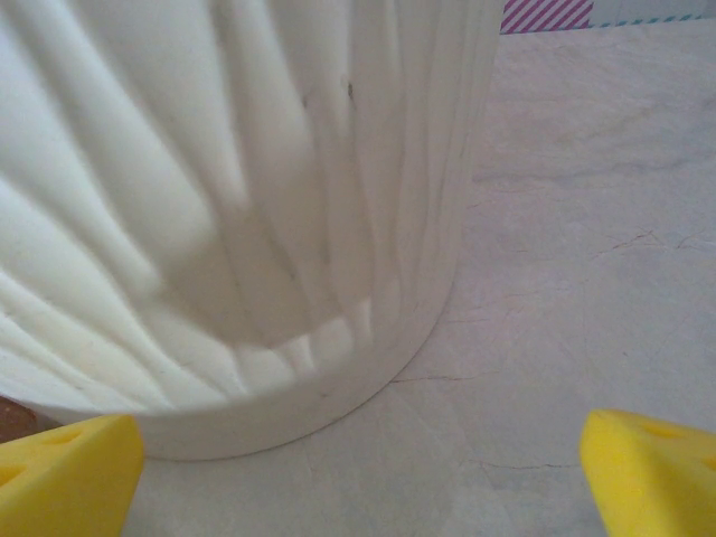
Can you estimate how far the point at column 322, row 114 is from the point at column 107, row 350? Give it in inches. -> 2.7 in.
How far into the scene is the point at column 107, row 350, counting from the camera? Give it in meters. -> 0.093 m.
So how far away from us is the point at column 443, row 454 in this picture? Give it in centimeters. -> 15.7 cm.
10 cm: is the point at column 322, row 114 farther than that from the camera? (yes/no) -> No.
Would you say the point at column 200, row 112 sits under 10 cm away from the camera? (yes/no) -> Yes.
